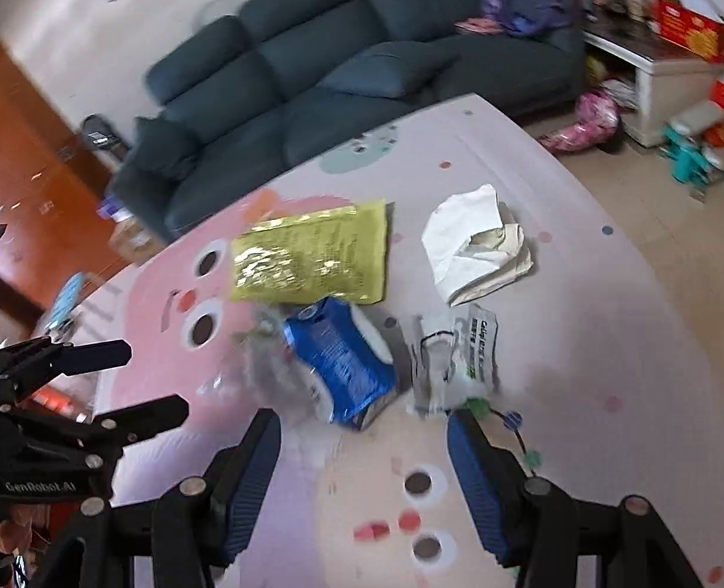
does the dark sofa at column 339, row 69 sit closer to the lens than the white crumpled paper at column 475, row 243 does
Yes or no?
No.
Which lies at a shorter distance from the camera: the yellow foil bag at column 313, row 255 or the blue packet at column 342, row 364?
The blue packet.
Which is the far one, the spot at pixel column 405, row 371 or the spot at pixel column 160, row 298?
The spot at pixel column 160, row 298.
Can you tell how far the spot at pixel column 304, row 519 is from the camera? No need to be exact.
22 cm.
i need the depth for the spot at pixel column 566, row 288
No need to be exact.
24 cm.
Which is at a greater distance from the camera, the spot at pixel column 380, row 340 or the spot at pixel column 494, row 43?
The spot at pixel column 494, row 43.
